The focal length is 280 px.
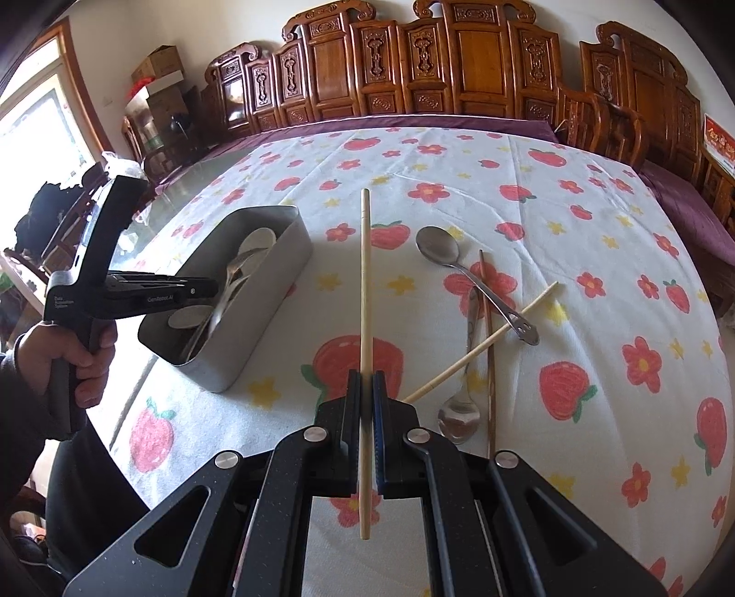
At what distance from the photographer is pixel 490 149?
1.422 feet

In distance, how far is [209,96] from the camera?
128.2cm

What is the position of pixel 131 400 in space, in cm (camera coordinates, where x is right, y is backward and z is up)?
(-27.8, -23.7, -10.8)

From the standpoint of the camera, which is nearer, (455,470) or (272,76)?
(455,470)

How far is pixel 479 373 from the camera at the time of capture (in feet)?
0.65

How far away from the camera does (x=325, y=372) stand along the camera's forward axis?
0.22 m

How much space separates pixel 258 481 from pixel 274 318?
216 millimetres

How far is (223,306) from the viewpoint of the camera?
0.26m

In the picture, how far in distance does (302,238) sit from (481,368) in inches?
8.57

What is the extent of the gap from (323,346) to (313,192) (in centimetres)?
28.8

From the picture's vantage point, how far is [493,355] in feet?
0.67

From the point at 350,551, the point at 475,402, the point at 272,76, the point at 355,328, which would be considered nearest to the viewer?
the point at 350,551

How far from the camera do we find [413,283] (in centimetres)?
26.4

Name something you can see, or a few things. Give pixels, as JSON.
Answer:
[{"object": "chopstick", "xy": [365, 276]}]

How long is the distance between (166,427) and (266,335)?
0.14m

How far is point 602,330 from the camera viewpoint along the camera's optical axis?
190 mm

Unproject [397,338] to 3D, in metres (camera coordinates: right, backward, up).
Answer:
(0.026, -0.231, -0.023)

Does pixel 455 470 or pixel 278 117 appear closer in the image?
pixel 455 470
